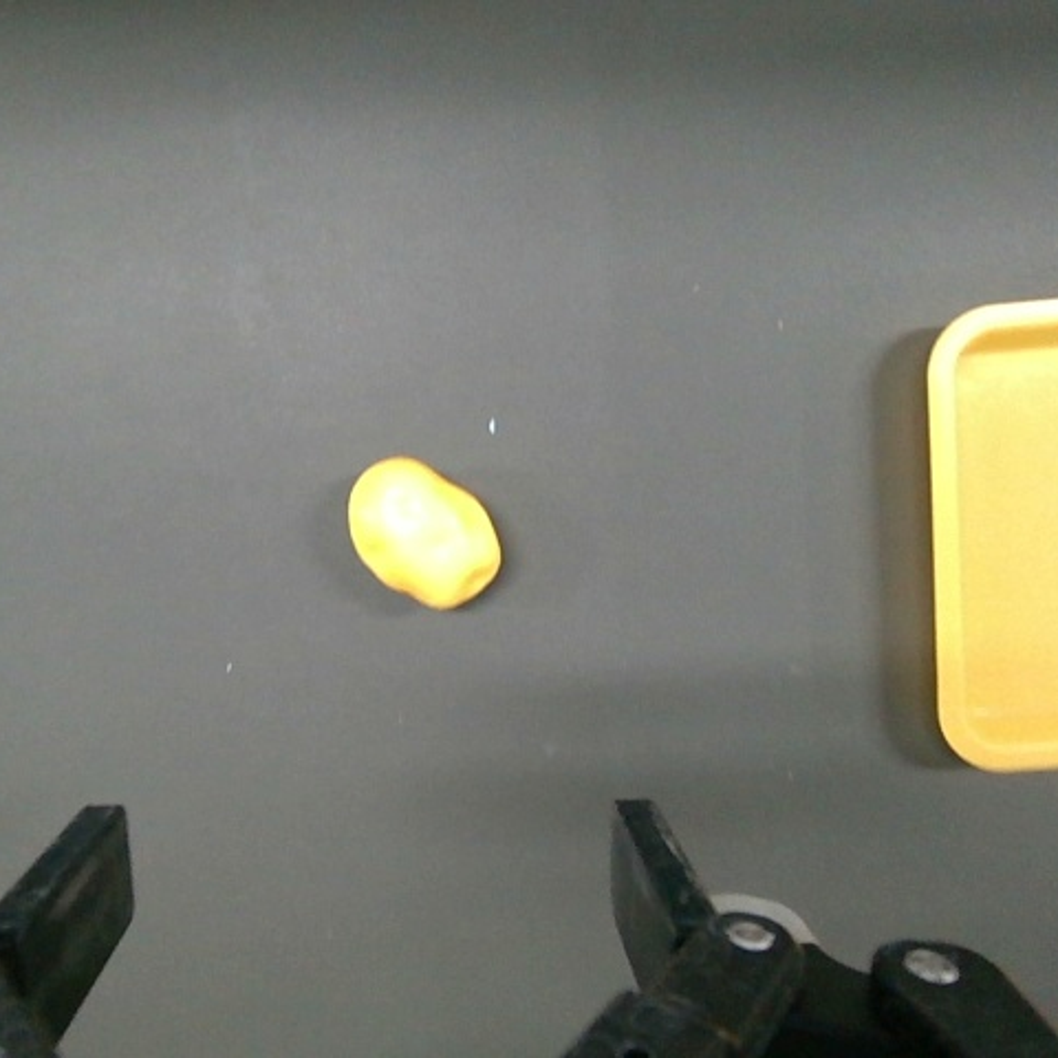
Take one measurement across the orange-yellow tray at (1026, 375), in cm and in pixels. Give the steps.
True size ≈ 26.1 cm
Edge pixels: (1027, 303), (1027, 768)
Apparent size = 768 − 303 = 465 px
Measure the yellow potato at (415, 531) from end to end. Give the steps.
True size ≈ 9.2 cm
Edge pixels: (353, 490), (491, 581)
Apparent size = √((491 − 353)² + (581 − 490)²) = 165 px
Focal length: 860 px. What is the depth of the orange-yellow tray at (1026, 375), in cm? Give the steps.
Distance = focal length × true size ÷ apparent size = 860 × 26.1 ÷ 465 = 48.3 cm
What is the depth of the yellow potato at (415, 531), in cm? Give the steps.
Distance = focal length × true size ÷ apparent size = 860 × 9.2 ÷ 165 = 48.0 cm
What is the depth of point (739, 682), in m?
0.515
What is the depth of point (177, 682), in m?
0.528
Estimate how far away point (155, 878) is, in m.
0.539
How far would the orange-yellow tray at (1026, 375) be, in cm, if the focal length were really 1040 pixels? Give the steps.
Distance = focal length × true size ÷ apparent size = 1040 × 26.1 ÷ 465 = 58.4 cm
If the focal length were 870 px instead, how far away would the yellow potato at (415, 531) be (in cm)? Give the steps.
Distance = focal length × true size ÷ apparent size = 870 × 9.2 ÷ 165 = 48.5 cm
